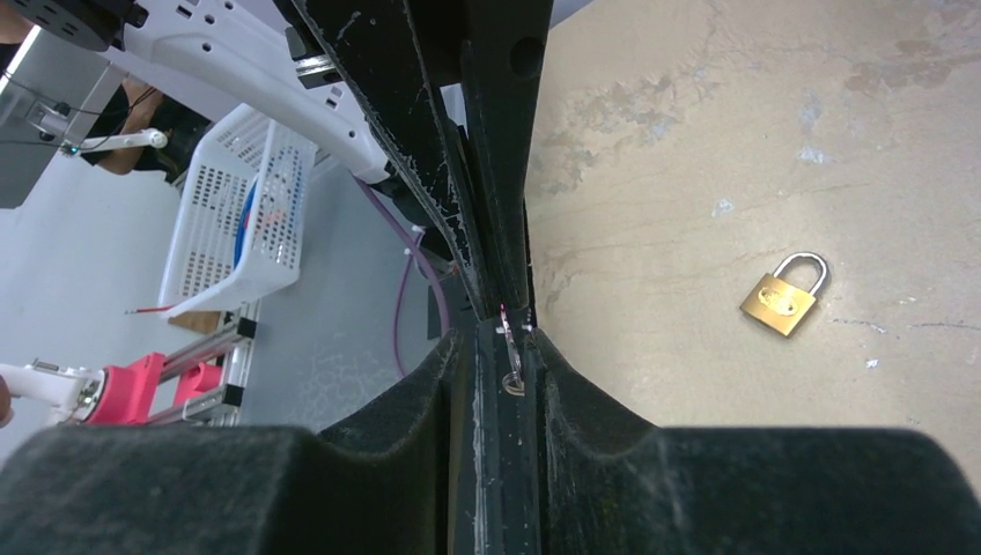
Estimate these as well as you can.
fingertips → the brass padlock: 26.0cm
